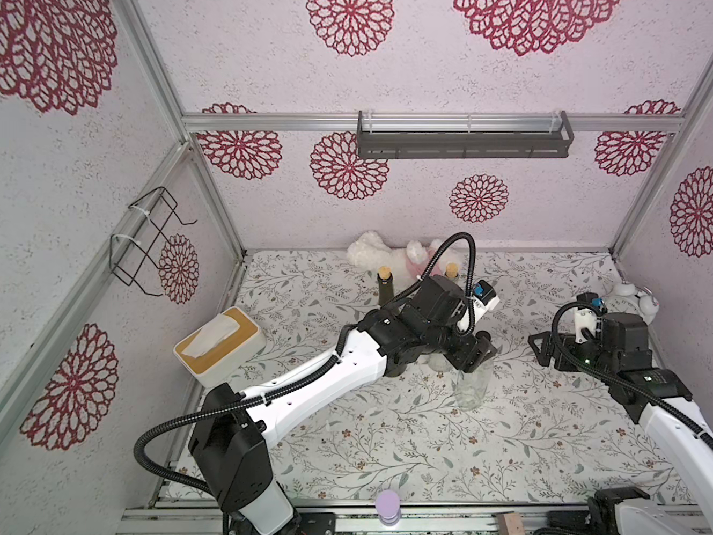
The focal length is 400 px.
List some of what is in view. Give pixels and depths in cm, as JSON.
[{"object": "purple small cup", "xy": [388, 502], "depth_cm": 70.6}, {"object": "small wooden block", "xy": [509, 526], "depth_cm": 74.3}, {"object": "white alarm clock", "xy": [642, 302], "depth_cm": 96.3}, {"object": "dark green wine bottle", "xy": [386, 285], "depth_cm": 74.4}, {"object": "white tissue sheet", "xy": [217, 329], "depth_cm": 98.9}]
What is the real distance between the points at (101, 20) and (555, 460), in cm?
122.0
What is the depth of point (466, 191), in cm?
112.9
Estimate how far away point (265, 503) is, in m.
0.56
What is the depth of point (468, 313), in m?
0.65
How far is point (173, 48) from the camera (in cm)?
83.3
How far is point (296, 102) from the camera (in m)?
0.92
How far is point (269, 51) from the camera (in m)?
0.84
